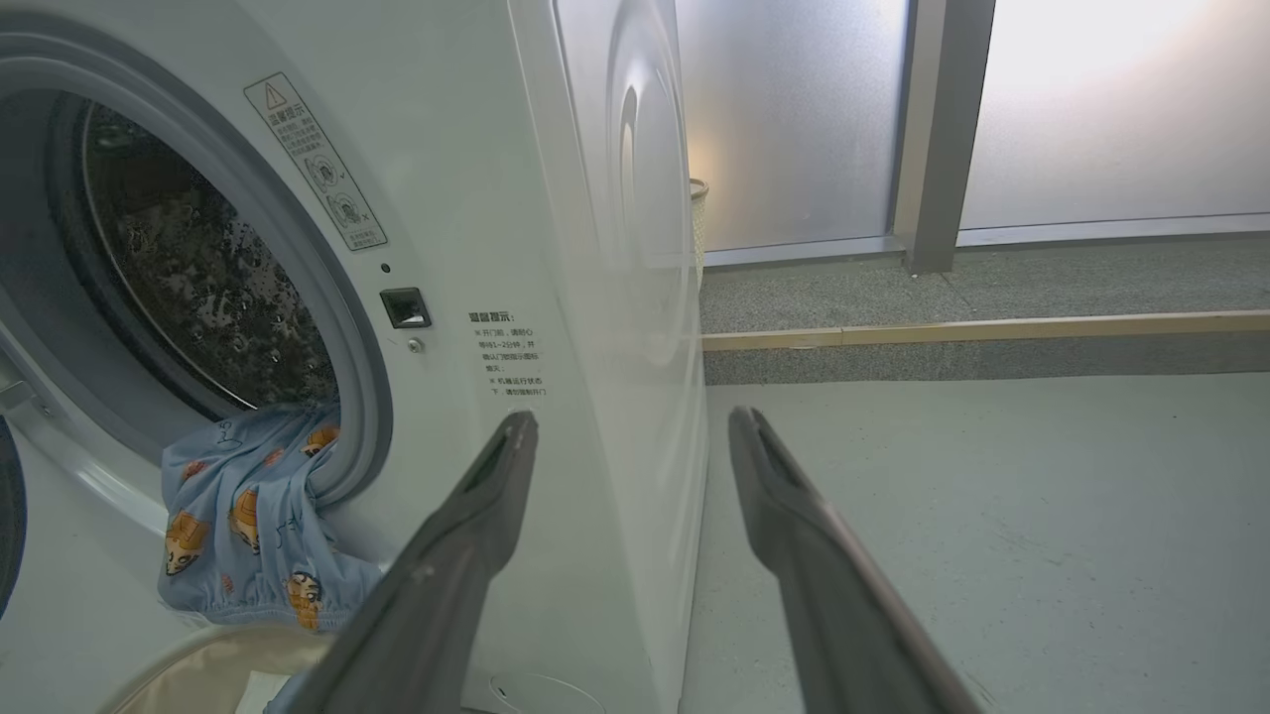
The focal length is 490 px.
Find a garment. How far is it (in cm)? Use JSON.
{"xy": [253, 563], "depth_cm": 36.4}
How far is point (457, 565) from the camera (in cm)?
7.1
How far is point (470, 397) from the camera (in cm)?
25.5
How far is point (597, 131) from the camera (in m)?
0.251
